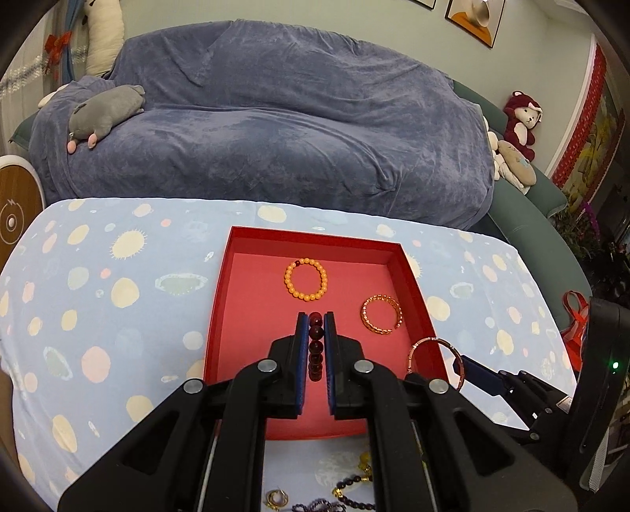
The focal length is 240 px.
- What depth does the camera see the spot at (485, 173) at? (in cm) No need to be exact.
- About 101 centimeters.
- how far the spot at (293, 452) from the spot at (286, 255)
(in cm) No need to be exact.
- Roughly 25 centimeters in a straight line.
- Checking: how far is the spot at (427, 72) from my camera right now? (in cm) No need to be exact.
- It's about 107 centimeters away.
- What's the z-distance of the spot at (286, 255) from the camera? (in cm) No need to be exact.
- The camera is 34 centimeters from the spot at (286, 255).
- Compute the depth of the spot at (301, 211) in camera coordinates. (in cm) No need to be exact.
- 43 centimeters, roughly.
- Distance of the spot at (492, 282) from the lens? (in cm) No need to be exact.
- It's roughly 42 centimeters from the lens.
